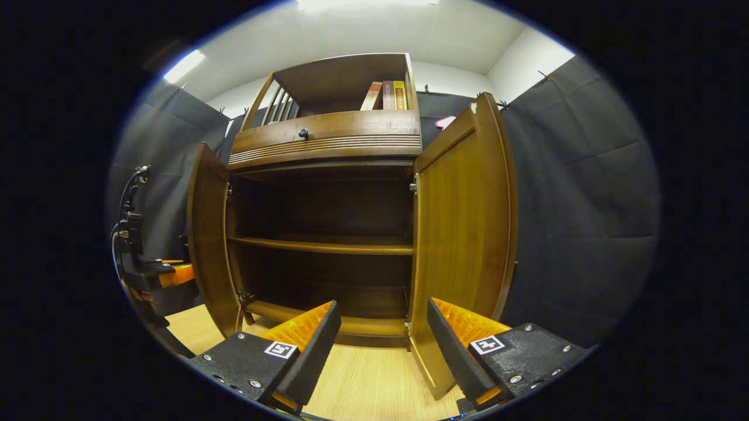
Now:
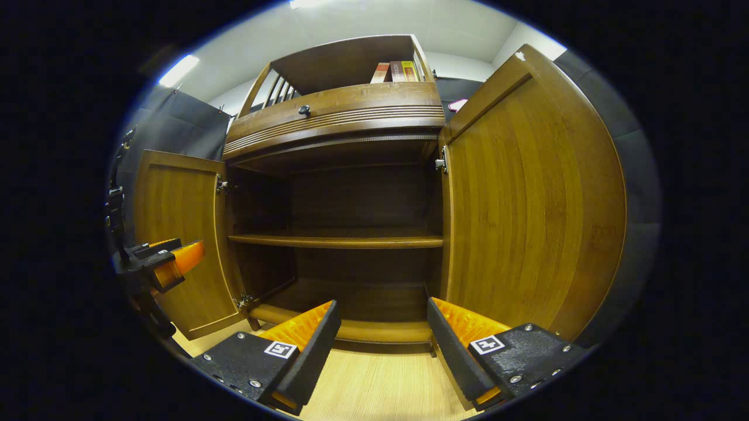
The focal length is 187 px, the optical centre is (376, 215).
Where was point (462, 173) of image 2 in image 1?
[427, 198]
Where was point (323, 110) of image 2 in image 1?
[319, 134]
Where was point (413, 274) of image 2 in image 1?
[394, 277]
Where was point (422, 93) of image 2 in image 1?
[405, 123]
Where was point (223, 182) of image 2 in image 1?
[229, 190]
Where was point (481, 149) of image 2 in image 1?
[439, 183]
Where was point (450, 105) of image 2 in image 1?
[437, 122]
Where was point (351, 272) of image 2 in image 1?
[338, 273]
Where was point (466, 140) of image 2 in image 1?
[431, 172]
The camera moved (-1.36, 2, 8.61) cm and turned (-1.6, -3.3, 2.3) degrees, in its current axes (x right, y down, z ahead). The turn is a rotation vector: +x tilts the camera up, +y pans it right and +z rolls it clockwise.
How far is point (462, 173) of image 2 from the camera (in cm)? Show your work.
In image 1: (427, 198)
Lens distortion: too large to triangulate
Estimated depth ≈ 25.4 cm
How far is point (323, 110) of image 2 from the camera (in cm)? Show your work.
In image 1: (319, 134)
Lens distortion: too large to triangulate
Estimated depth ≈ 34.5 cm
